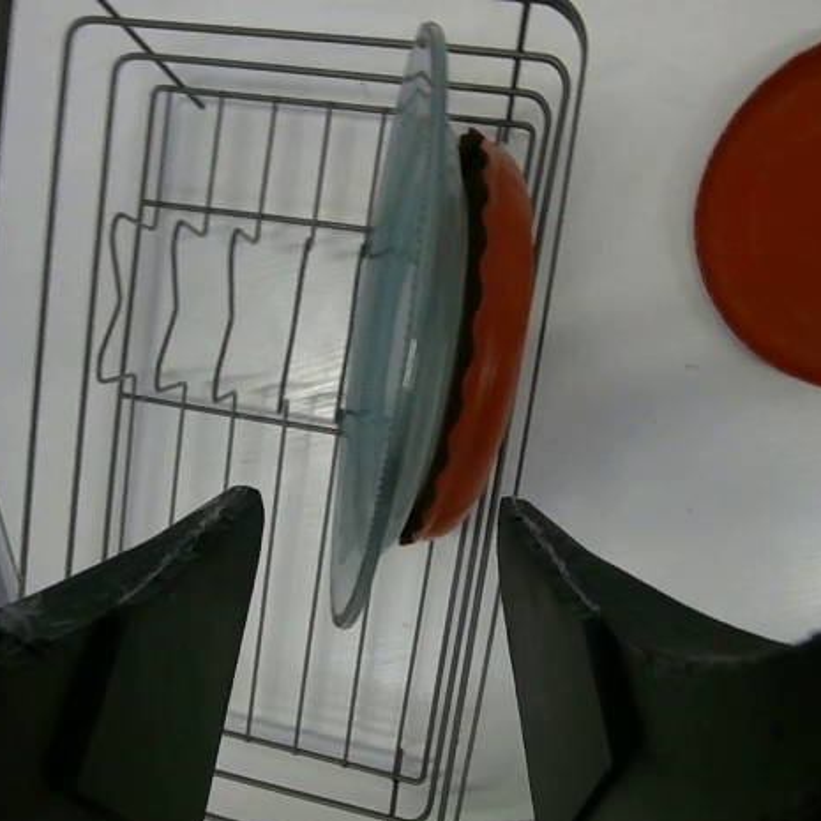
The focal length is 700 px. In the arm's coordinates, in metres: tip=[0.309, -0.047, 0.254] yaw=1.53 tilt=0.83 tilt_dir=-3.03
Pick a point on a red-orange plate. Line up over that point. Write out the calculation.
Red-orange plate: at (497, 334)
Where the gripper would land: (422, 468)
Error right in the picture ≈ 0.022 m
Error up in the picture ≈ 0.043 m
Picture right, in the arm's axes = (cos(yaw), sin(yaw)) = (cos(1.53), sin(1.53)) = (0.041, 0.999)
Picture up, in the arm's axes = (-sin(yaw), cos(yaw)) = (-0.999, 0.041)
Move = error right · picture right + error up · picture up = 0.022 · (0.041, 0.999) + 0.043 · (-0.999, 0.041) = (-0.042, 0.024) m
Goal = tip + move = (0.309, -0.047) + (-0.042, 0.024) = (0.267, -0.023) m
Distance to move = √((-0.042)² + 0.024²) = 0.048 m
Lined up already (within 0.02 m)? 0.048 ≥ 0.02, so no
